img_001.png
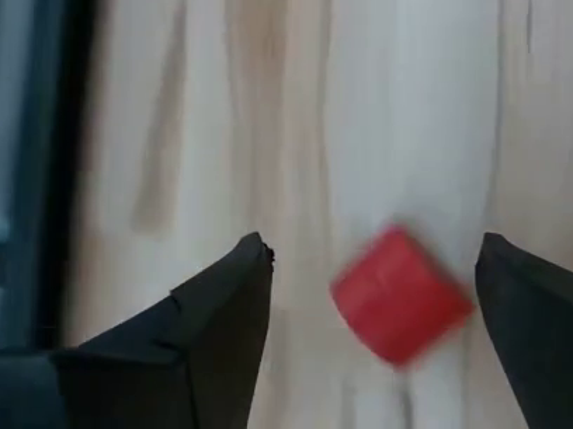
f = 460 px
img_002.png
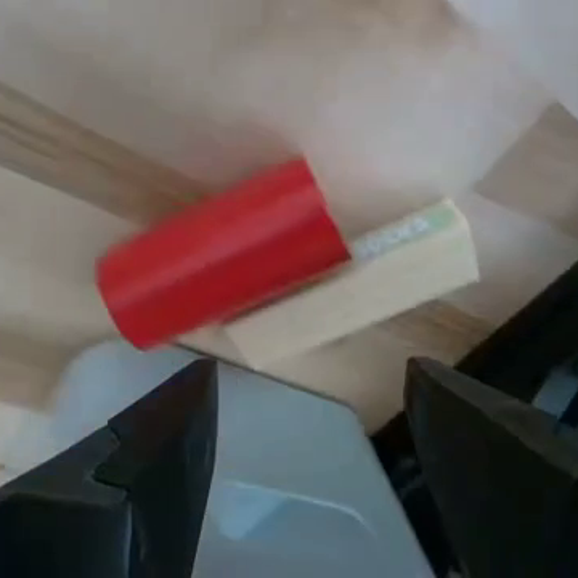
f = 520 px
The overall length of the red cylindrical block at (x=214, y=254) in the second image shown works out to 5.9 centimeters.
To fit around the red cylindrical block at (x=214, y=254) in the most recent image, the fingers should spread 3.1 centimeters.
